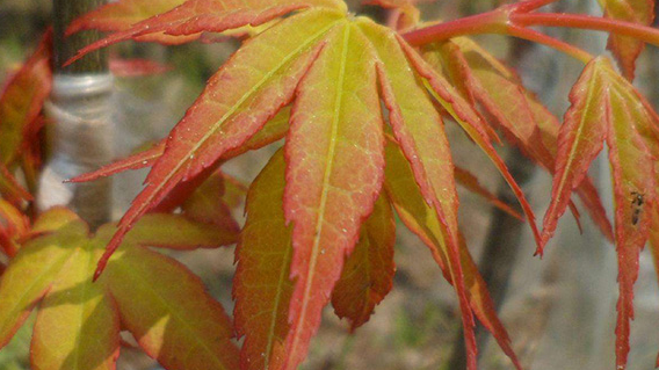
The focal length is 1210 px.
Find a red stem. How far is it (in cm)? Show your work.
Location: (491, 26)
Edges: (403, 35), (658, 33)
Apparent size = sqrt((658 - 403)^2 + (35 - 33)^2) = 255 px
Physical size ≈ 3.9 cm
Depth = focal length * physical size / apparent size = 1210 * 3.9 / 255 = 18.5 cm
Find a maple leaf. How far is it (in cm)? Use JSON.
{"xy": [312, 173], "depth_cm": 16.3}
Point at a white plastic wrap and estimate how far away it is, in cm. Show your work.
Location: (79, 144)
Edges: (77, 212), (85, 74)
Apparent size = sqrt((85 - 77)^2 + (212 - 74)^2) = 138 px
Physical size ≈ 2.5 cm
Depth = focal length * physical size / apparent size = 1210 * 2.5 / 138 = 21.9 cm
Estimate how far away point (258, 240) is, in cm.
17.7
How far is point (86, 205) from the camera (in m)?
0.23
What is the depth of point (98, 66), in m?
0.22
